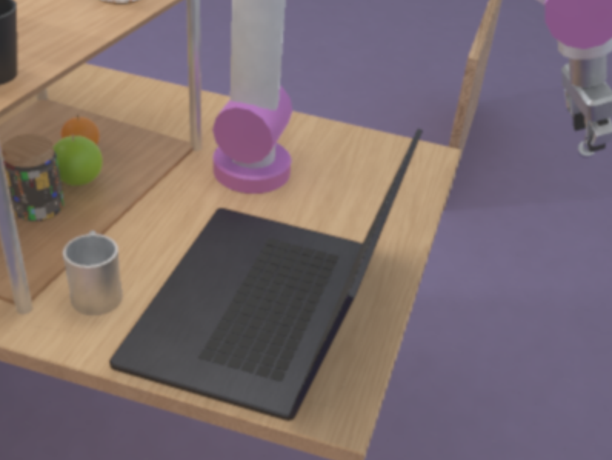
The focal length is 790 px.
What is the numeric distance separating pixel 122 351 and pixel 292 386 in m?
0.220

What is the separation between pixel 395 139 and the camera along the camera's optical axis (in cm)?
148.2

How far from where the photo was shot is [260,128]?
1235 millimetres

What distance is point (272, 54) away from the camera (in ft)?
3.914

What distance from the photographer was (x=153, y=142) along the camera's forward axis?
1395mm

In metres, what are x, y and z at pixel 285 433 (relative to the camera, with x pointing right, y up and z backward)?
(-0.025, -0.241, -0.933)

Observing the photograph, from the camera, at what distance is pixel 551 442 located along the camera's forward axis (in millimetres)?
1897

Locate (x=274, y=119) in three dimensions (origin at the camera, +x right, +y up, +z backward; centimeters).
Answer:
(-4.9, 17.3, -125.2)

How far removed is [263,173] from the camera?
51.06 inches

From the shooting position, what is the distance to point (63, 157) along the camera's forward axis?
1.229 m

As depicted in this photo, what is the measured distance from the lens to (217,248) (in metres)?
1.172

